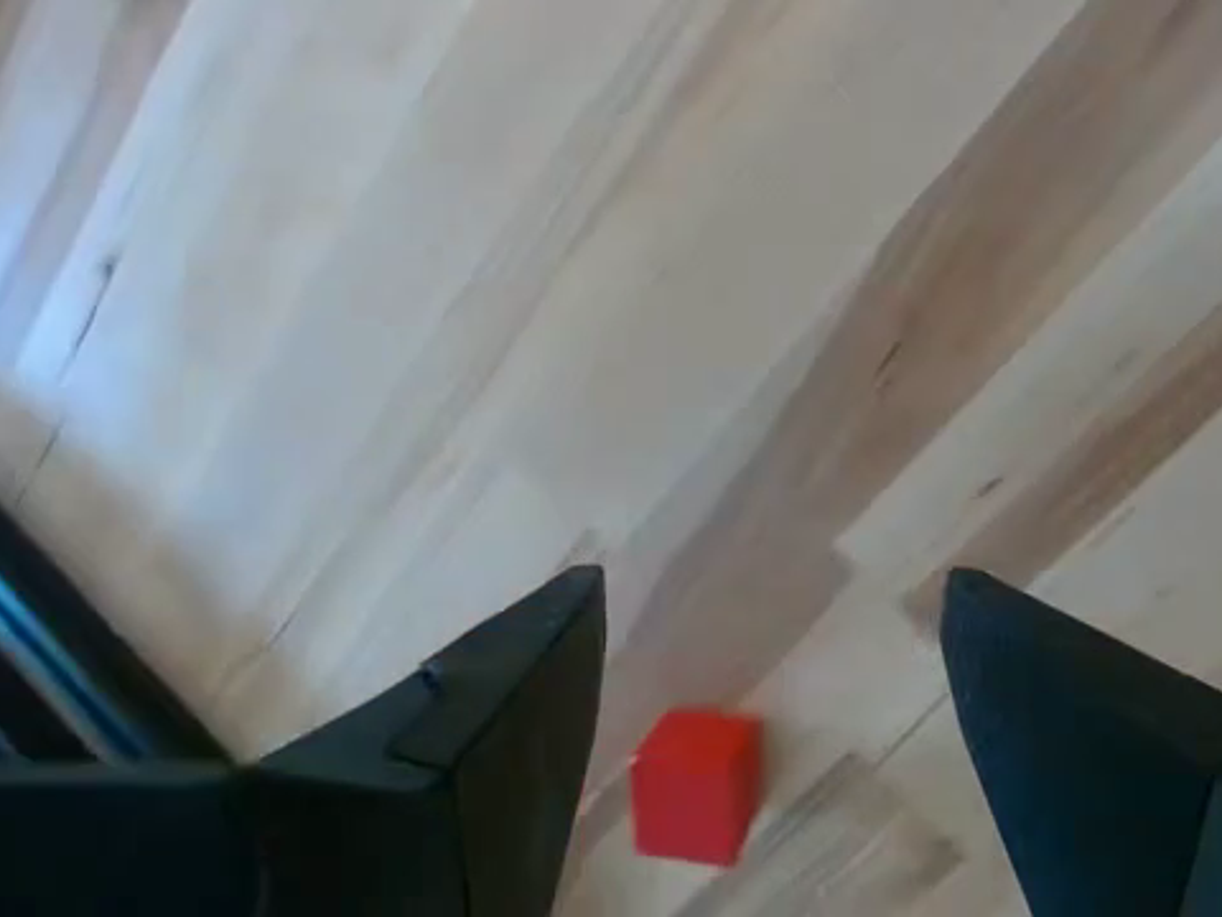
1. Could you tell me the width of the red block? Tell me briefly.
The red block is approximately 0.036 metres in width.
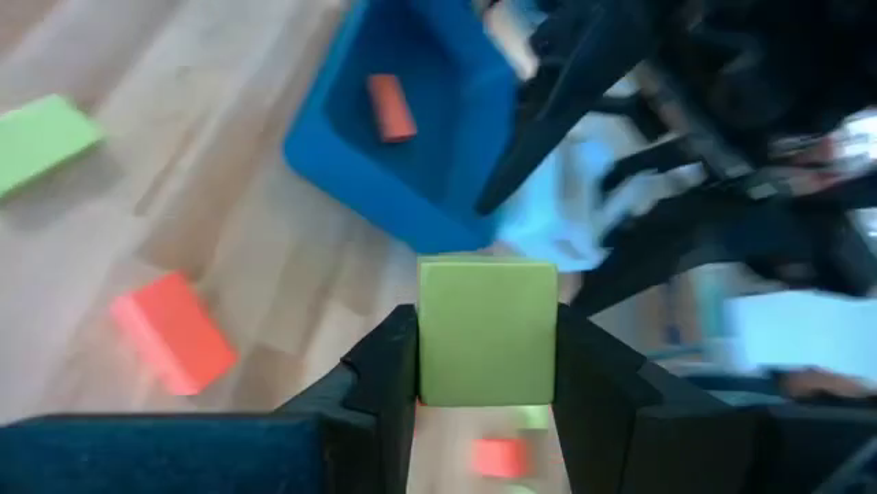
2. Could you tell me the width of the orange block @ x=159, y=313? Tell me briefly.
The orange block @ x=159, y=313 is approximately 0.038 metres in width.
